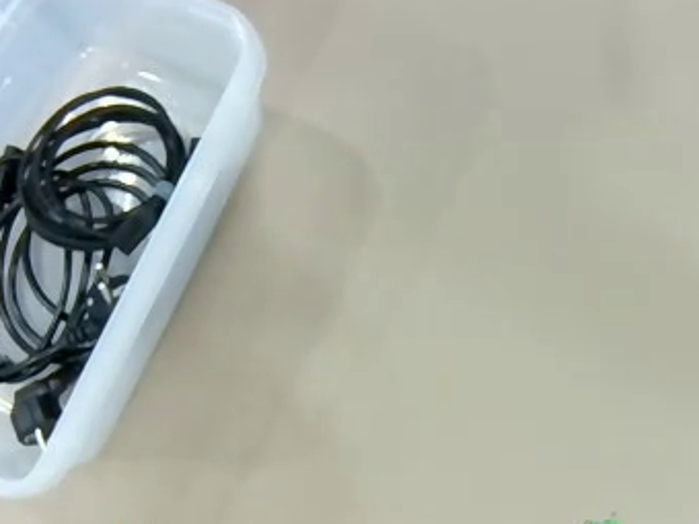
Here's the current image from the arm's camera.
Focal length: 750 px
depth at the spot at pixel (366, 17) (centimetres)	56.2
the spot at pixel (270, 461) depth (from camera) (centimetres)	49.4
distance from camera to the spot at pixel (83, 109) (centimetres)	54.7
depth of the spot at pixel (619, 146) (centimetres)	52.1
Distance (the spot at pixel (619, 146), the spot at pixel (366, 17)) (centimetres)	21.5
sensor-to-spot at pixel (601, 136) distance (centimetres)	52.4
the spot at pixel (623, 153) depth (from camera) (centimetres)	52.0
